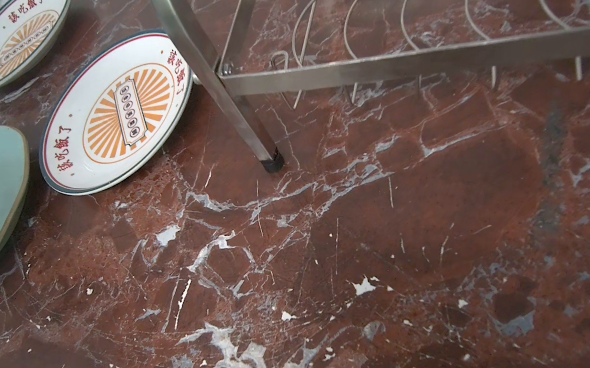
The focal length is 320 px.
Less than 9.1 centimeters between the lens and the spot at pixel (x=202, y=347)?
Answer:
No.
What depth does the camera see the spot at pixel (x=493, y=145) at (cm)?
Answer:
Around 19.9 centimeters.
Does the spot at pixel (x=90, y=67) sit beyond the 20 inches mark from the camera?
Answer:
No.
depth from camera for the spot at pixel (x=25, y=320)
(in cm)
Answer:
Around 26.3 centimeters.
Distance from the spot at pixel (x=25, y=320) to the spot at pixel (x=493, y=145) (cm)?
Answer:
Around 37.7 centimeters.
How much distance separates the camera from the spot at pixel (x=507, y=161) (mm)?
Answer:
Around 191 millimeters.
